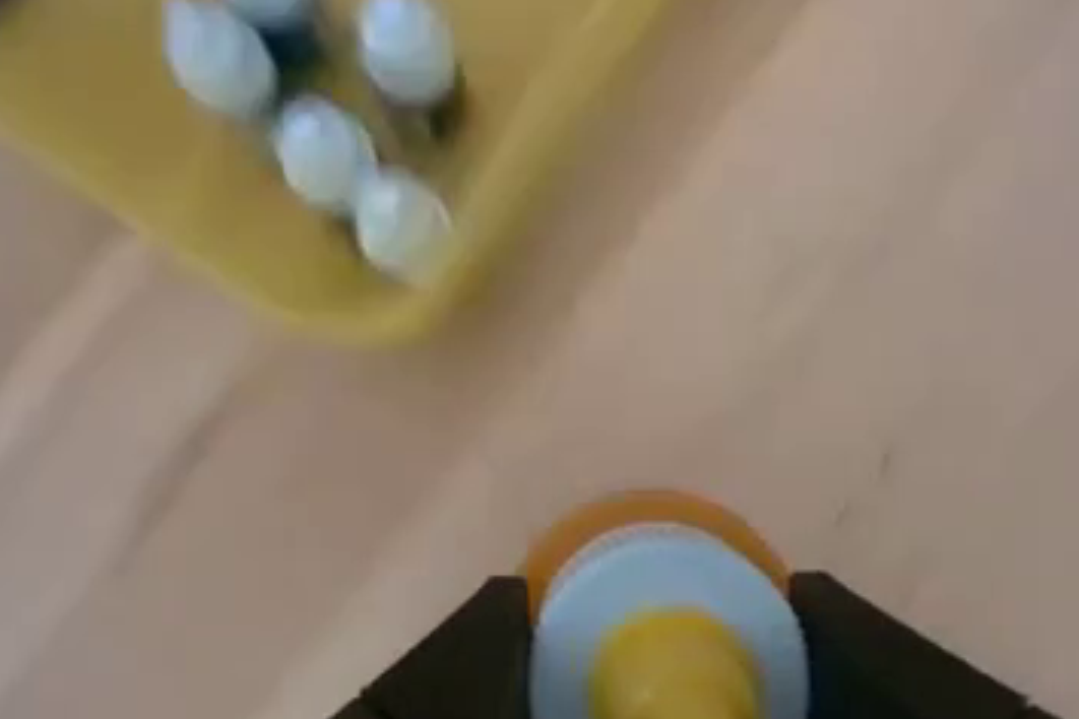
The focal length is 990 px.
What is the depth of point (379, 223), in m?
0.18
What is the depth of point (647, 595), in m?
0.09
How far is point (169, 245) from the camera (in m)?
0.23
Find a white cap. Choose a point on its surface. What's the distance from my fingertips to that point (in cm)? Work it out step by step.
Where the fingertips would meet: at (627, 625), depth ≈ 11.0 cm
White cap: at (321, 141), depth ≈ 18.5 cm
Forward = object depth - fingertip depth = 18.5 - 11.0 = 7.5 cm
Right of the fingertips ≈ -5.0 cm
Down from the fingertips ≈ -7.7 cm
Distance = √(forward² + right² + down²) = √(7.5² + (-5.0)² + (-7.7)²) = 11.9 cm
